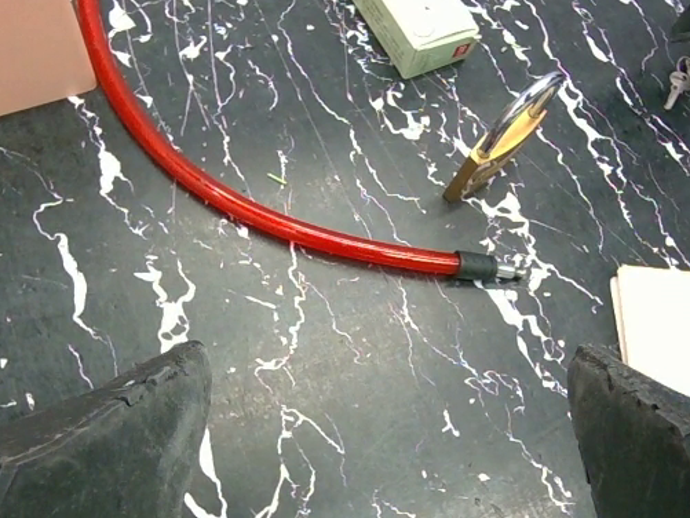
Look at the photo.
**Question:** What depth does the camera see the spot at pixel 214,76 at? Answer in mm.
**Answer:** 395 mm

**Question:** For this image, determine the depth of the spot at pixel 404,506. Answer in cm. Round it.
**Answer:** 31 cm

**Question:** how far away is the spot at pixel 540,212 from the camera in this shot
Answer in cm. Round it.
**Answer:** 40 cm

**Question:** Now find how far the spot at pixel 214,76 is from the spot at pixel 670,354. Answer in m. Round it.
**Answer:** 0.34 m

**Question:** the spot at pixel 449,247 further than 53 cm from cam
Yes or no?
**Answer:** no

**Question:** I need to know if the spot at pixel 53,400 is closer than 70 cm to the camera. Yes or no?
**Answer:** yes

